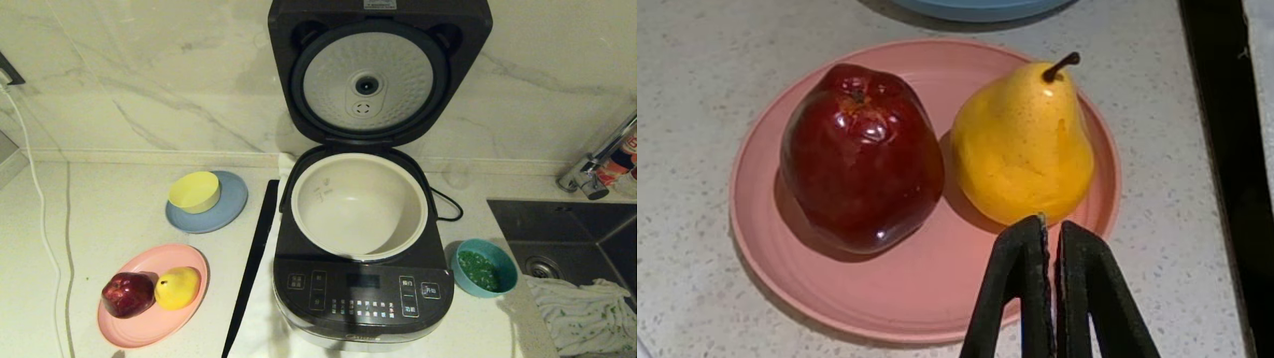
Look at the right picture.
Question: How far from the yellow pear seen at (1025, 150) is the red apple seen at (862, 161)? Answer in a sentence.
Answer: It comes to 73 millimeters.

Question: What's the grasp width for the red apple seen at (862, 161)? Answer in a sentence.
Answer: That'd be about 76 millimeters.

Question: Find the distance between the red apple seen at (862, 161) and the camera. Tell me briefly.
Answer: About 298 millimeters.

